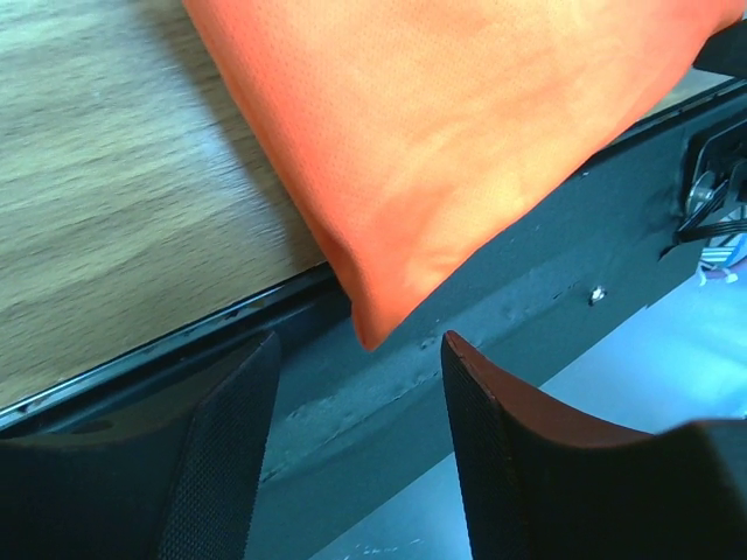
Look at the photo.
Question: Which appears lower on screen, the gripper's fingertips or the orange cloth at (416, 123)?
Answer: The gripper's fingertips

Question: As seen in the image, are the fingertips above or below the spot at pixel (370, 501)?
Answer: Above

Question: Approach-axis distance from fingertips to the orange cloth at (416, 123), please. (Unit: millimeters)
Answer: ~33 mm

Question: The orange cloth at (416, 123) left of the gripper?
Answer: No

